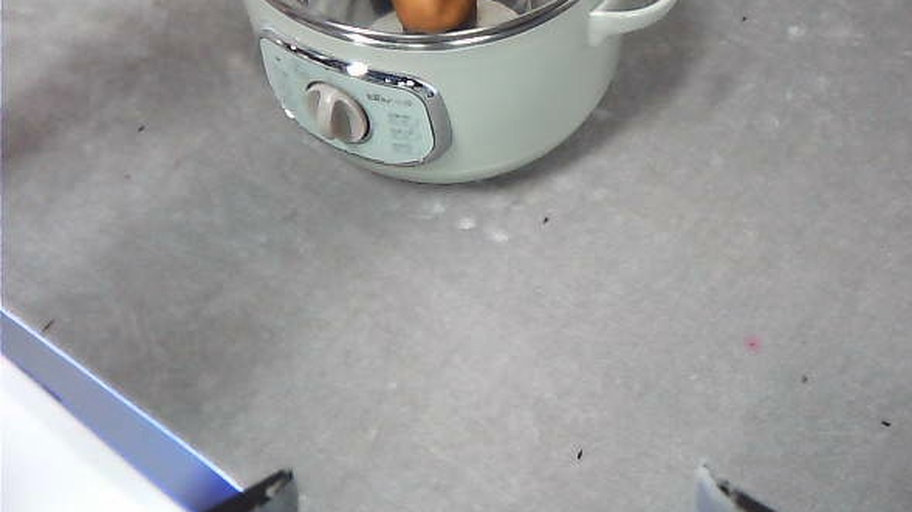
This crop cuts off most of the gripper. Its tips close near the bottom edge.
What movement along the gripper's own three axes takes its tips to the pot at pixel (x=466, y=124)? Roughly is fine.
1 inch to the left; 2 inches up; 13 inches forward

